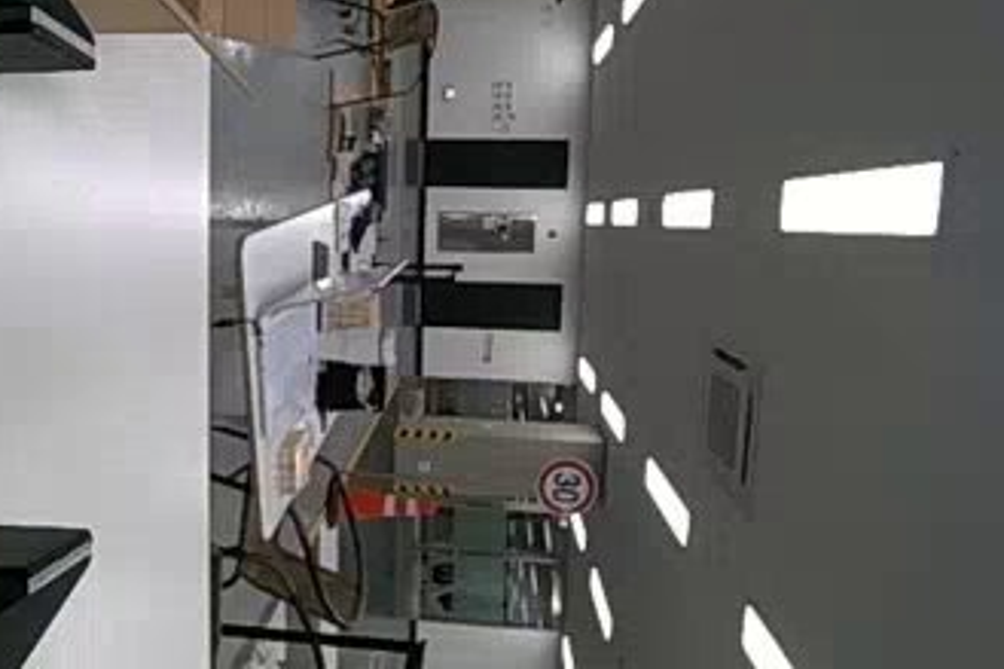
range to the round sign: 16ft
